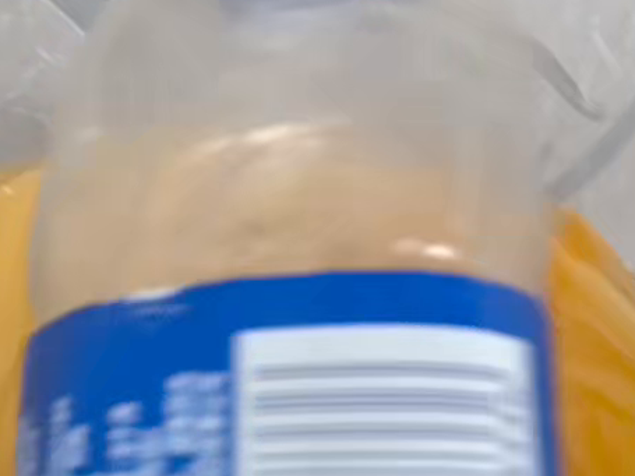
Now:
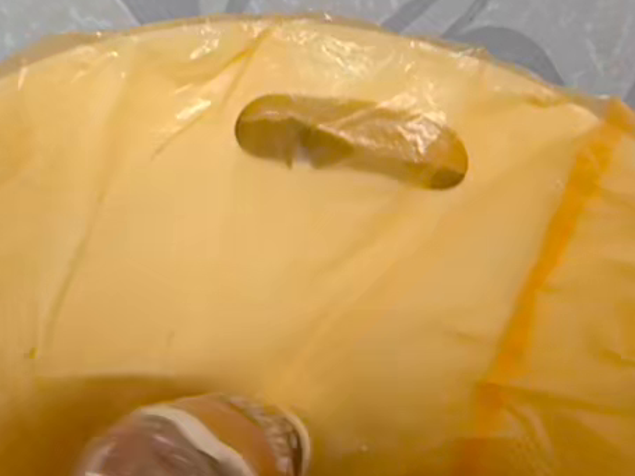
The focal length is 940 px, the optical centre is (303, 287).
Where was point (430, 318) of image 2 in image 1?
hidden
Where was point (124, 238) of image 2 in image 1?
hidden
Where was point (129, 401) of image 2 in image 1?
out of view
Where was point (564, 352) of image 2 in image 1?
hidden
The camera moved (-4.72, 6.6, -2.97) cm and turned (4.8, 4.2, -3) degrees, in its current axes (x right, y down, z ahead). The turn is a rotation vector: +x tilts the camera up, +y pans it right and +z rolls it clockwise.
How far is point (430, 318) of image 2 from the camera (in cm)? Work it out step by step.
In image 1: hidden, so can't triangulate
Estimated depth ≈ 39.1 cm
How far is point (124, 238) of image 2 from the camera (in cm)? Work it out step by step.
In image 1: hidden, so can't triangulate
Estimated depth ≈ 36.1 cm
